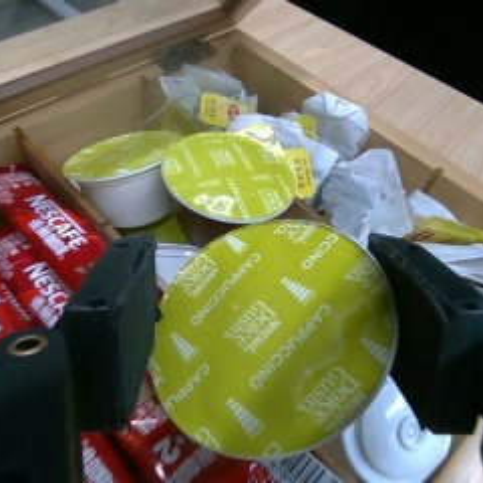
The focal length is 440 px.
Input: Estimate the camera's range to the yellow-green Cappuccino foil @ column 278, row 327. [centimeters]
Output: It's roughly 8.1 centimeters from the lens.
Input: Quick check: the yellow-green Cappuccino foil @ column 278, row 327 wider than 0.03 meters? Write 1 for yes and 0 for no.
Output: 1
